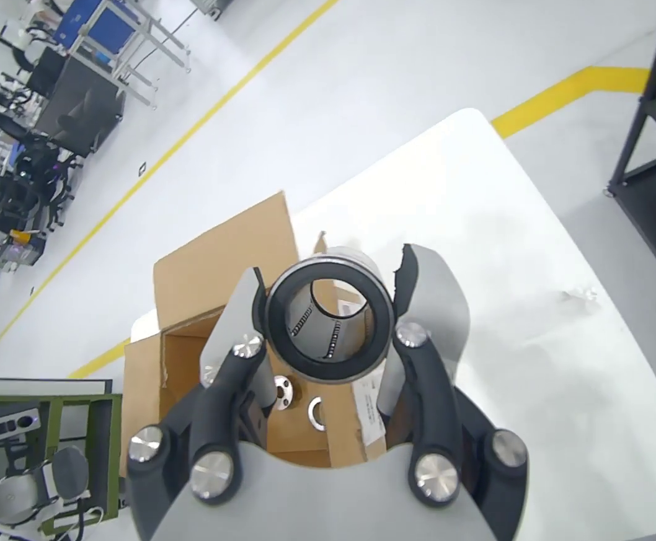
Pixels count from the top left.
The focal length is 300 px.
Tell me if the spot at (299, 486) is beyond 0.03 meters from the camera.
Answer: Yep.
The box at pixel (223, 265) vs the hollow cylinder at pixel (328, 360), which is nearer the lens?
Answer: The hollow cylinder.
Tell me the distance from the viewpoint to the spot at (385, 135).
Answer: 1.367 meters.
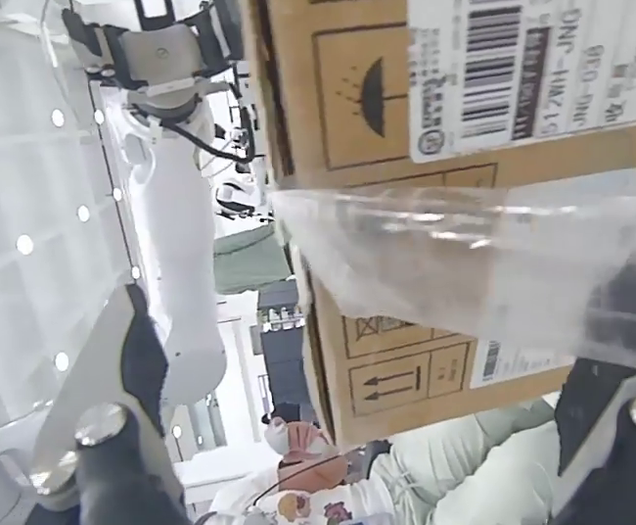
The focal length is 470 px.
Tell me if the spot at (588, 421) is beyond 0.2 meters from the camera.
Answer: Nope.
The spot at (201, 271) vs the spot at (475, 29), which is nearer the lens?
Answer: The spot at (475, 29).
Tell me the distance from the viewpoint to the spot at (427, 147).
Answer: 0.116 meters.
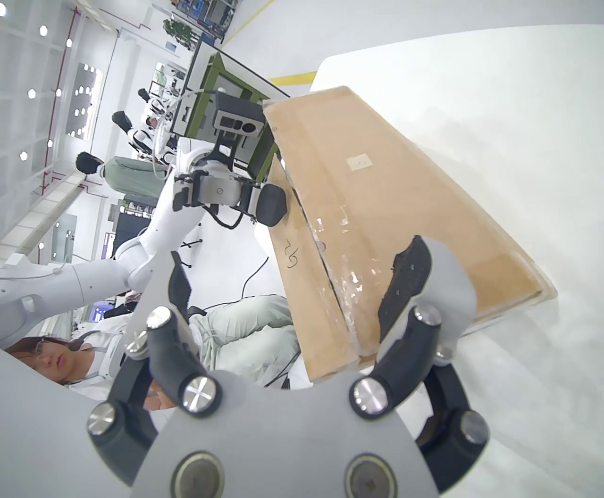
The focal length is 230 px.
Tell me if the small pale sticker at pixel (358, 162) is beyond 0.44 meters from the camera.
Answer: Nope.
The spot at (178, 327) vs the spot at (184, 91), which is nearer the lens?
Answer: The spot at (178, 327).
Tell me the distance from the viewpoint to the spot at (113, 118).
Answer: 2.646 meters.
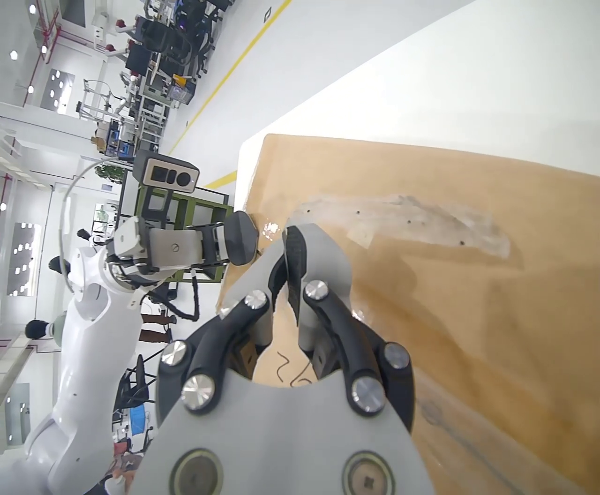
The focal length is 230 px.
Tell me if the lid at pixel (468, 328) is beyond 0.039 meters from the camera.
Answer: Yep.
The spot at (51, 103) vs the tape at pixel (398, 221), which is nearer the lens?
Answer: The tape at pixel (398, 221).
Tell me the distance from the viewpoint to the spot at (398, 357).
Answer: 0.065 meters.
